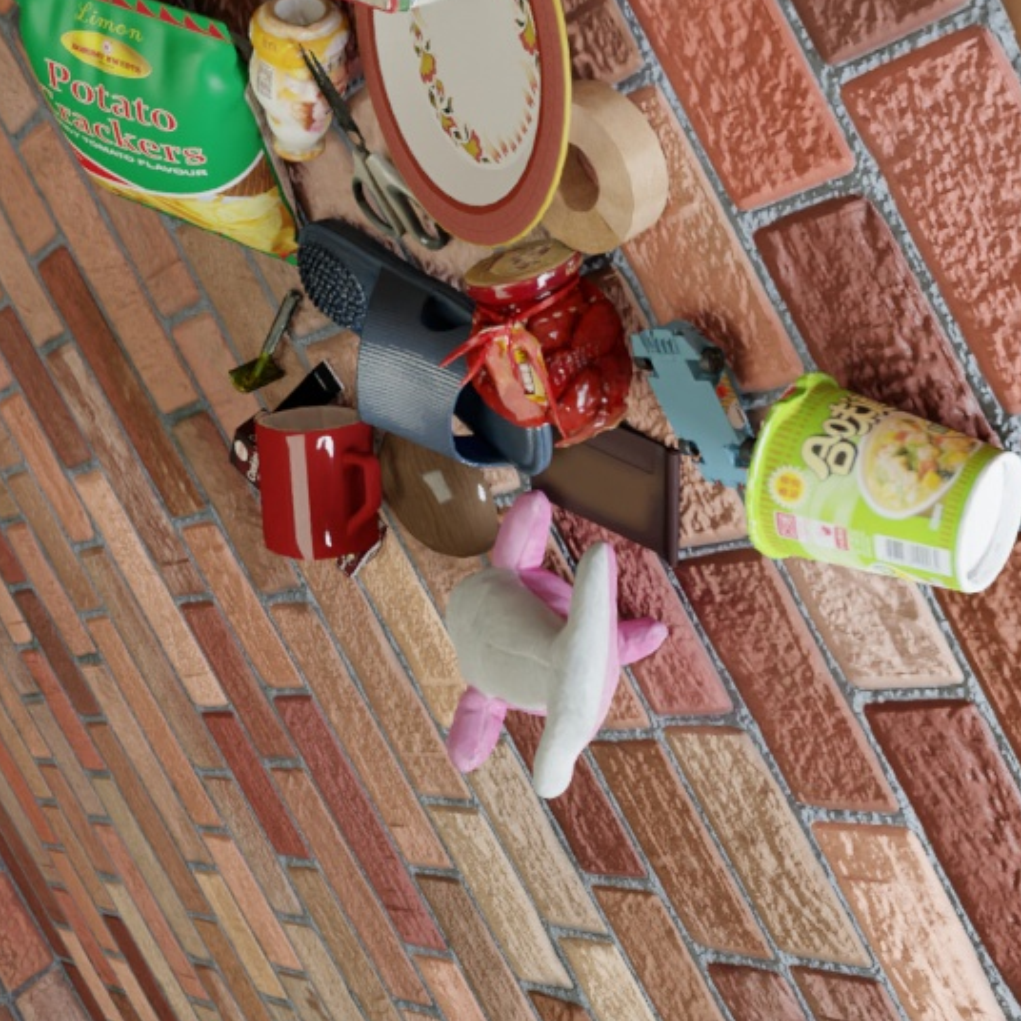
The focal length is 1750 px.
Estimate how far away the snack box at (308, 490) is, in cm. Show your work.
Endpoints: (347, 408), (347, 575)
Physical size ≈ 13.3 cm
Apparent size = 575 − 408 = 167 px
Distance from the camera = focal length × physical size ÷ apparent size = 1750 × 13.3 ÷ 167 = 139.4 cm
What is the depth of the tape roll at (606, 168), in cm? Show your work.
Endpoints: (601, 82), (601, 254)
Physical size ≈ 9.5 cm
Apparent size = 254 − 82 = 172 px
Distance from the camera = focal length × physical size ÷ apparent size = 1750 × 9.5 ÷ 172 = 96.7 cm
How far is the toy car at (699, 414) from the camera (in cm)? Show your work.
Endpoints: (652, 326), (740, 489)
Physical size ≈ 10.4 cm
Apparent size = √((740 − 652)² + (489 − 326)²) = 185 px
Distance from the camera = focal length × physical size ÷ apparent size = 1750 × 10.4 ÷ 185 = 98.4 cm
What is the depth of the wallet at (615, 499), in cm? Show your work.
Endpoints: (532, 477), (677, 554)
Physical size ≈ 10.4 cm
Apparent size = √((677 − 532)² + (554 − 477)²) = 164 px
Distance from the camera = focal length × physical size ÷ apparent size = 1750 × 10.4 ÷ 164 = 111.0 cm
